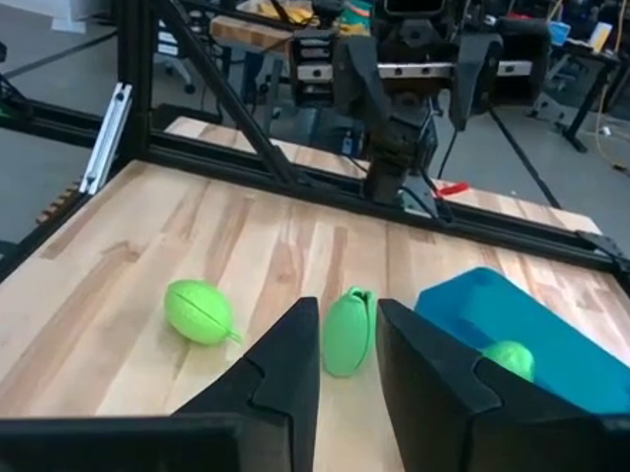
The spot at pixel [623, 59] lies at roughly 164 inches from the camera.
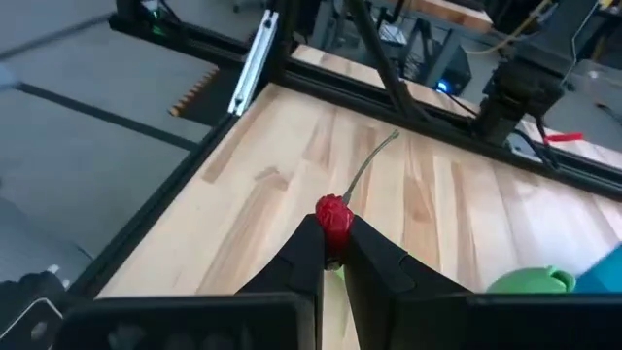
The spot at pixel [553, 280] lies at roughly 9 inches from the camera.
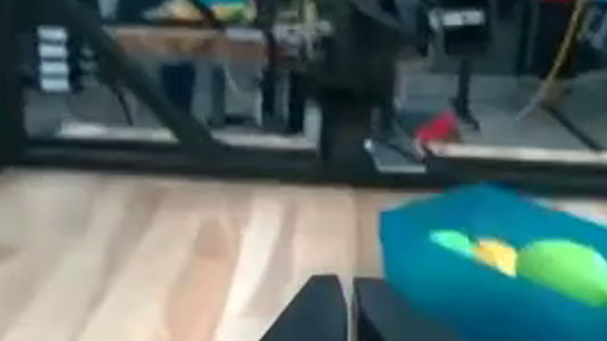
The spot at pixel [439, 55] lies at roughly 24 inches from the camera.
